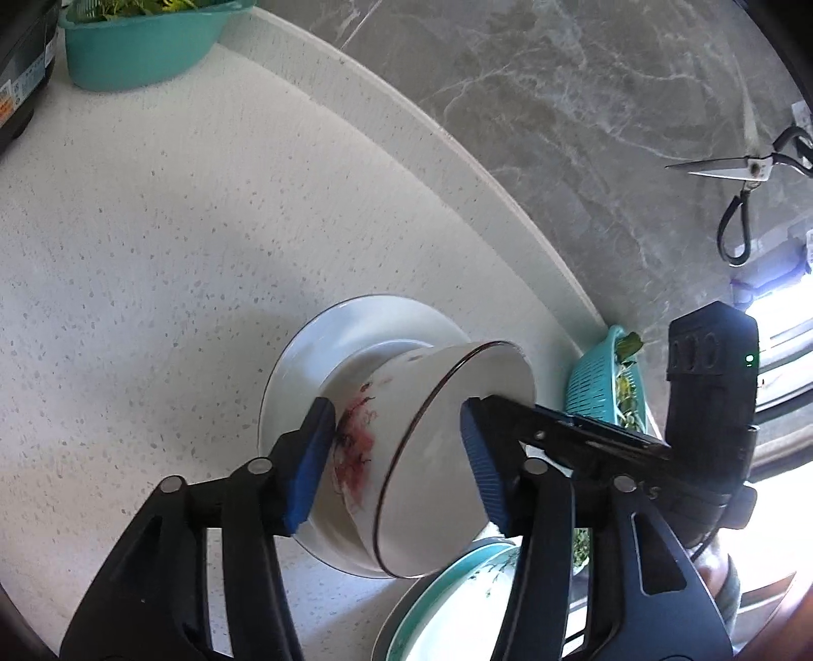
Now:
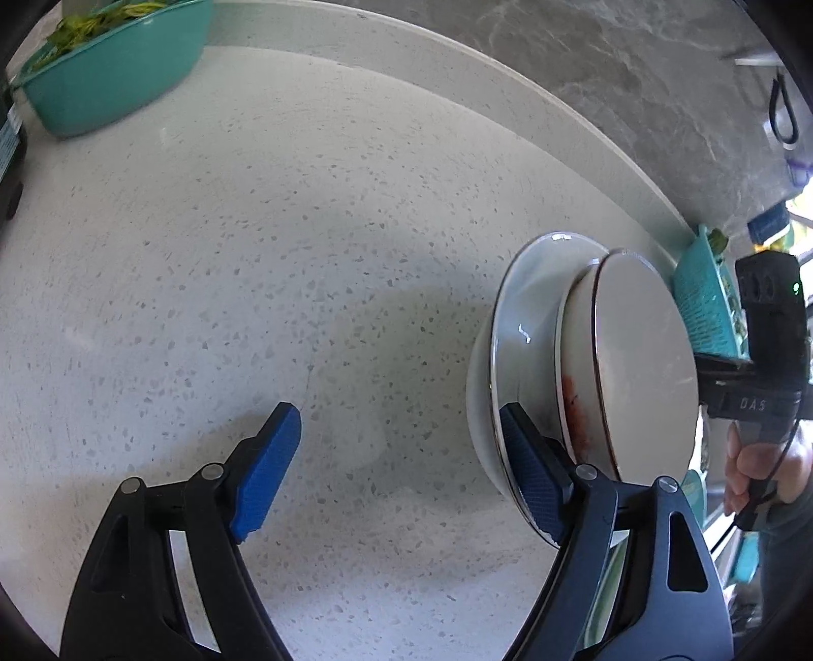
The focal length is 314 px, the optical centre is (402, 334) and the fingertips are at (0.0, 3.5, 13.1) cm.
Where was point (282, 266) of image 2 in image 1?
[183, 263]
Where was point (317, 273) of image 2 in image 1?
[205, 276]
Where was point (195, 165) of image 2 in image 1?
[156, 158]
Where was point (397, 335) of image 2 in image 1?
[246, 341]
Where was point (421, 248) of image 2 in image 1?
[293, 280]
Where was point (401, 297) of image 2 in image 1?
[261, 314]
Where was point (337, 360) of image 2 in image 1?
[195, 345]
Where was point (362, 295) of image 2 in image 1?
[230, 303]
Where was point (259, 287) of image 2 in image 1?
[161, 273]
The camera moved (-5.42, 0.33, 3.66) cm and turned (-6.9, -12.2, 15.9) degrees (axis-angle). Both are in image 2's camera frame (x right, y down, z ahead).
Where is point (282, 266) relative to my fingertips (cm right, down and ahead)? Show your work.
In image 1: (183, 263)
Lens distortion: too large to triangulate
Estimated depth ~ 14.3 cm
Right of the camera ~ -5.9 cm
Down from the camera ~ -3.4 cm
From the fingertips = (right, down, depth) - fingertips = (-5.9, -3.4, 14.3) - (0.0, 3.5, 13.1) = (-5.9, -6.9, 1.2) cm
Would the fingertips close on that exact spot? no
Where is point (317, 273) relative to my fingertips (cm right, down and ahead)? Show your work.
In image 1: (205, 276)
Lens distortion: too large to triangulate
Estimated depth ~ 14.9 cm
Right of the camera ~ -4.2 cm
Down from the camera ~ -3.0 cm
From the fingertips = (right, down, depth) - fingertips = (-4.2, -3.0, 14.9) - (0.0, 3.5, 13.1) = (-4.2, -6.5, 1.8) cm
Would the fingertips close on that exact spot? no
